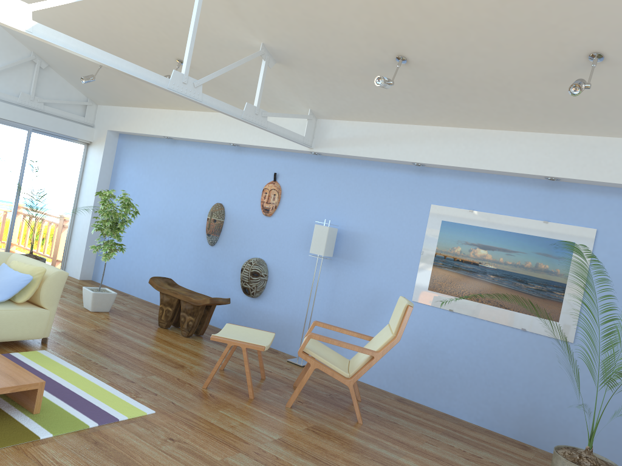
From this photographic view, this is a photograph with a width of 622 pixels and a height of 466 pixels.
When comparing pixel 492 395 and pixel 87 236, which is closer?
pixel 492 395

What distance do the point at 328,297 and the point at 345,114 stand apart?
1.89 m

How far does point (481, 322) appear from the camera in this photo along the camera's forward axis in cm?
476

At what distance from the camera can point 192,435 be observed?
133 inches

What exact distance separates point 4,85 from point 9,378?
5088 millimetres

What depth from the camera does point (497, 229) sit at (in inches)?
187

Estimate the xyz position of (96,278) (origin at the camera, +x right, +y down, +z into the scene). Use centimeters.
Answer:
(-313, 66, 787)

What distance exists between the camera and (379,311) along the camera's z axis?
5315 millimetres

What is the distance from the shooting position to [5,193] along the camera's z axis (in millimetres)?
7096

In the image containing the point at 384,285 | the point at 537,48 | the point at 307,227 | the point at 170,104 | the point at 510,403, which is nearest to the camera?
the point at 537,48

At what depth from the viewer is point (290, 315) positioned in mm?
5911

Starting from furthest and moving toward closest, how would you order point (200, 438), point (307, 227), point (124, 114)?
point (124, 114) > point (307, 227) > point (200, 438)

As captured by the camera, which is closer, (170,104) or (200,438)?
(200,438)

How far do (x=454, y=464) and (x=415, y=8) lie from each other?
10.4 ft

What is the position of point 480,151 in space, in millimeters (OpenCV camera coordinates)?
(1478, -709, 4707)

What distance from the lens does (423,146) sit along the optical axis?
5010 mm

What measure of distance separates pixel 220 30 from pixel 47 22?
2.56 meters

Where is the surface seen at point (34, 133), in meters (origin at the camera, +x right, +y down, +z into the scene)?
(-3.76, -1.35, 7.32)

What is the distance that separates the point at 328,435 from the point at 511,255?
220cm

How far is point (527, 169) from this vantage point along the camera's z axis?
176 inches

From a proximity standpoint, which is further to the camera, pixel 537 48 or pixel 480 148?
pixel 480 148

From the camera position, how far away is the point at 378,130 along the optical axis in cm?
529

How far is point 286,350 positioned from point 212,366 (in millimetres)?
1180
